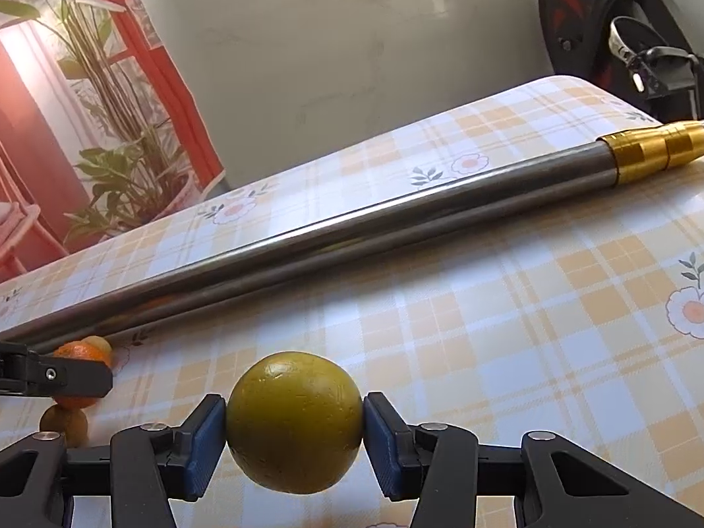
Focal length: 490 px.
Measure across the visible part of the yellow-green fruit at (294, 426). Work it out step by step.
Physical size ≈ 3.9 cm
Endpoints: (294, 351), (294, 494)
Size in pixels = 494 - 351 = 143 px
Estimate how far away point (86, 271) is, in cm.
42.2
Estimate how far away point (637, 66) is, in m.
0.461
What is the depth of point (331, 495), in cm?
17.8
